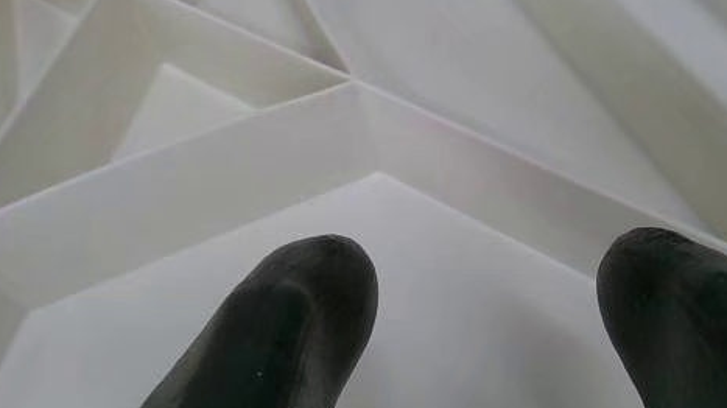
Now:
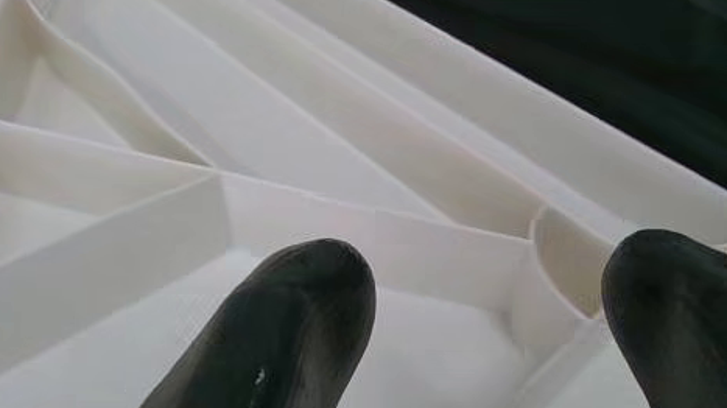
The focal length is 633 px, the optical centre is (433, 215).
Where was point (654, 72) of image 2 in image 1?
out of view
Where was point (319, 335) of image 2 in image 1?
on the gripper
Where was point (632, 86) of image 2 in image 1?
out of view
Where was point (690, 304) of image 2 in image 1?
on the gripper
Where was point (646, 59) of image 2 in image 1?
out of view
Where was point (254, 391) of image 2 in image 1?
on the gripper
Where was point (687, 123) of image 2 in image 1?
out of view
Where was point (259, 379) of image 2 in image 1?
on the gripper
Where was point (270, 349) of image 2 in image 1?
on the gripper
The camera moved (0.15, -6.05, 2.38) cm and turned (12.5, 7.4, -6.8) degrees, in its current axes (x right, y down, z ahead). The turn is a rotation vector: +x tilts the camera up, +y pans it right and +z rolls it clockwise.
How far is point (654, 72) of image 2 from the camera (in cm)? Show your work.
Same point in image 1: out of view, so can't triangulate
Depth ≈ 29.3 cm
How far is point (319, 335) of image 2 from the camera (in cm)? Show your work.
Same point in image 1: it moves with the camera, so can't triangulate
Depth ≈ 7.7 cm
